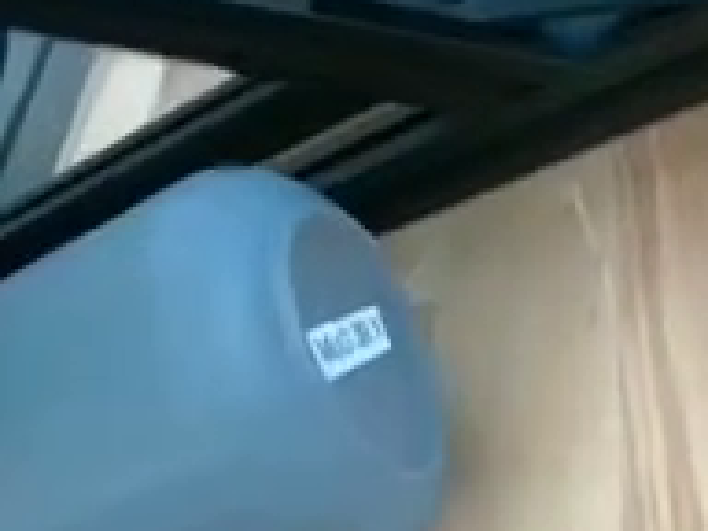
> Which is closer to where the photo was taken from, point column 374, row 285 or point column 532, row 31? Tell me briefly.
That would be point column 374, row 285.
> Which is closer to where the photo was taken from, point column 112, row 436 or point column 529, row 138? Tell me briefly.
That would be point column 112, row 436.
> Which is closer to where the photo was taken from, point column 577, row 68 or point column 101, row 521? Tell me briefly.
That would be point column 101, row 521.
